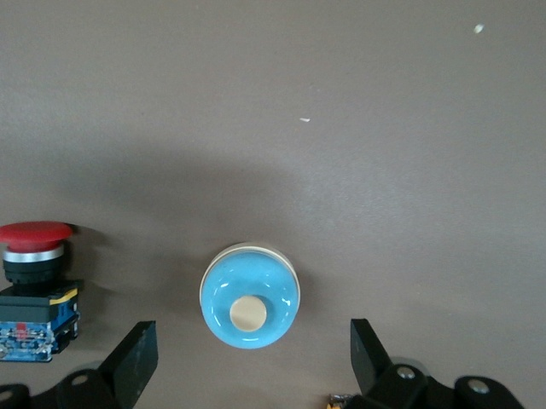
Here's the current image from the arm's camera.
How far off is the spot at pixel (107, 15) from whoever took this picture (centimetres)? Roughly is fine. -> 20 cm, roughly.
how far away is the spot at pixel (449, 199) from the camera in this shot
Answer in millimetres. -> Somewhere near 220 mm.
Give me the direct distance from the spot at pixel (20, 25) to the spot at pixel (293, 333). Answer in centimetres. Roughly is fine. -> That's roughly 26 cm.
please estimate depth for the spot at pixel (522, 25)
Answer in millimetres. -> Close to 215 mm.
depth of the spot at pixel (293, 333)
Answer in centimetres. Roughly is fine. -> Roughly 22 cm.
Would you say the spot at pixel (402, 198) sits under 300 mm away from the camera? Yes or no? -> yes
